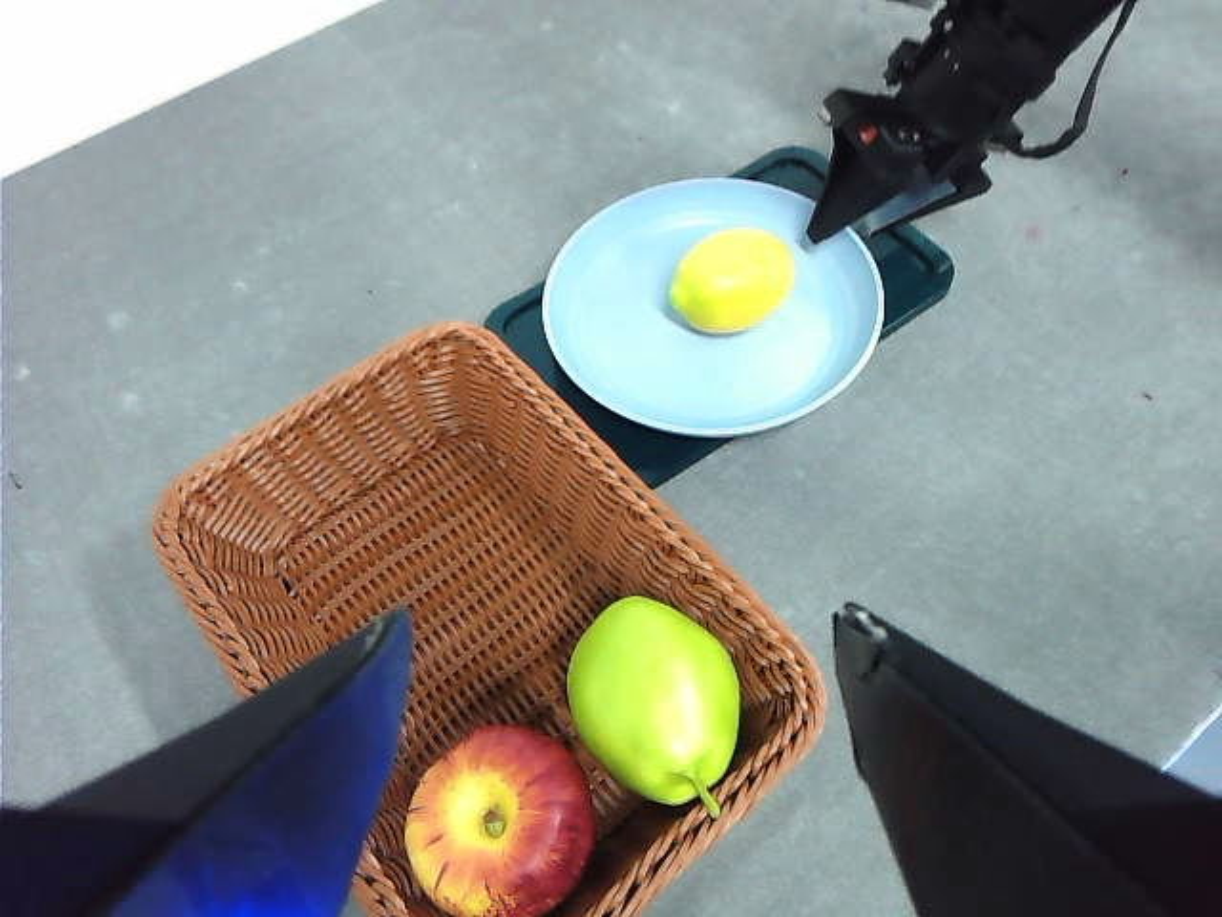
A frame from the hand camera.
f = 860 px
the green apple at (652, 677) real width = 2.9in
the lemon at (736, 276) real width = 2.7in
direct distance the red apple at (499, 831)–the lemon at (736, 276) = 12.4in
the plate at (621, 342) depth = 21.1in
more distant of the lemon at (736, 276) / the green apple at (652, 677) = the lemon
